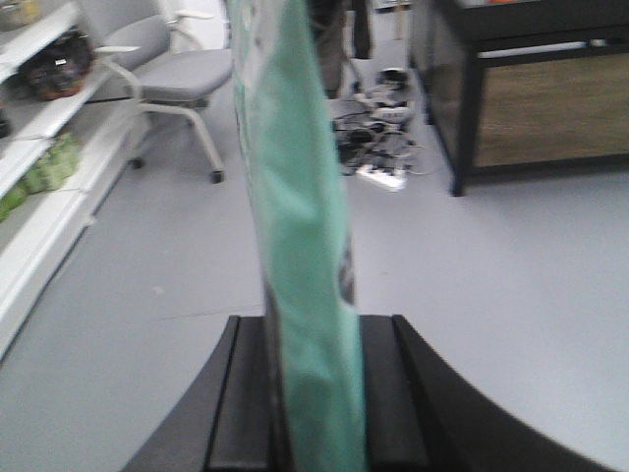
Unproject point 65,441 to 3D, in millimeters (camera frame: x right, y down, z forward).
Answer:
(-657, 588, 1312)

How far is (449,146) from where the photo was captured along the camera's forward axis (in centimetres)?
197.6

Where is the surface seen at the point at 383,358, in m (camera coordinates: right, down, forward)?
(0.014, 0.027, 0.095)

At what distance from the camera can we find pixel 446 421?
0.074m

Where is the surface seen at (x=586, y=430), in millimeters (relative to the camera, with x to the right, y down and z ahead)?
(658, 499, 1165)

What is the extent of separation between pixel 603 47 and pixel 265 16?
183.2 cm

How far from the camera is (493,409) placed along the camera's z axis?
76 mm

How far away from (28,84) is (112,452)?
163.7cm

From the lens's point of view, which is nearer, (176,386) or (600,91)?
(176,386)

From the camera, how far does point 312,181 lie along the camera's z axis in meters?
0.069

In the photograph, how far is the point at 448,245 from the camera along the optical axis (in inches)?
67.76

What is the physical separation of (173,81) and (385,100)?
3.561 ft

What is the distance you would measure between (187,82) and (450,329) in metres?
1.445

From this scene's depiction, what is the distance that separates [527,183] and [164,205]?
4.986ft

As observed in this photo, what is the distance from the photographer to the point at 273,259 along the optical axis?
0.229 ft

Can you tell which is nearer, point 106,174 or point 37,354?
point 37,354

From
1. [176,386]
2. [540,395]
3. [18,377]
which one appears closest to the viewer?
[540,395]

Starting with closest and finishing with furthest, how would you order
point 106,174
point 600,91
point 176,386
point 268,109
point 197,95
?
point 268,109
point 176,386
point 600,91
point 197,95
point 106,174

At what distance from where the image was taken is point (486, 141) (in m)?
1.787

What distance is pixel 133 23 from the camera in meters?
2.205

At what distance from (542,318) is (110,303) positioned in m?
1.402

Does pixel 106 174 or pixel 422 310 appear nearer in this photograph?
pixel 422 310

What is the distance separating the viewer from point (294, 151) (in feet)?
0.225
